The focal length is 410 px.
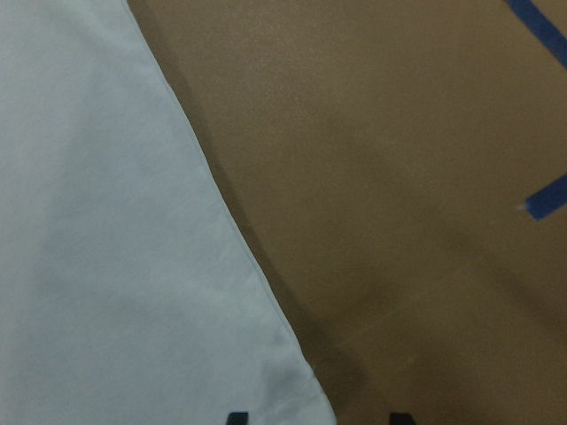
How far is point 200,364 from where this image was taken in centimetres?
17.6

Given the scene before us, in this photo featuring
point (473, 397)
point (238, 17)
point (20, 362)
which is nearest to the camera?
point (473, 397)

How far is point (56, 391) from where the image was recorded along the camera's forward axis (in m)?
0.181

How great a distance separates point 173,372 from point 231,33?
16.9 centimetres

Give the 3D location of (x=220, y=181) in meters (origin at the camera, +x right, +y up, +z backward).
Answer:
(-0.031, 0.014, -0.196)

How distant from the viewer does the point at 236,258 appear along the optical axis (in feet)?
0.607

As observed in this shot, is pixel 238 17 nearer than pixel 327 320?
No

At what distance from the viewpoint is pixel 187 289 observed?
0.605ft

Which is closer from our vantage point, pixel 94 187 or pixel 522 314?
pixel 522 314

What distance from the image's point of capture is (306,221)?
0.610ft

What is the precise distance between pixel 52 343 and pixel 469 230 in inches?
7.60

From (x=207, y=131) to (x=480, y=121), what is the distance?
0.128m

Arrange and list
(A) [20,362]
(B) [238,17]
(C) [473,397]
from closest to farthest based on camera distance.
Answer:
1. (C) [473,397]
2. (A) [20,362]
3. (B) [238,17]

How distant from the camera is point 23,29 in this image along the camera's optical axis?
0.233 meters

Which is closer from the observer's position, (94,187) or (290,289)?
(290,289)

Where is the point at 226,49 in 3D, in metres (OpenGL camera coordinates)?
(-0.030, 0.084, -0.213)

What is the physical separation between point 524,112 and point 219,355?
17.4 cm

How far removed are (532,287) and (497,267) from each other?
0.015 meters

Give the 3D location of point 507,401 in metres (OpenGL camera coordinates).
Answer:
(0.087, -0.074, -0.159)

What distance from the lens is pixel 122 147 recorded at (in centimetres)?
20.6

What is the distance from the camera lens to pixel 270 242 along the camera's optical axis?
0.186 m

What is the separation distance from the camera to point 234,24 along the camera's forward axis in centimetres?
21.6
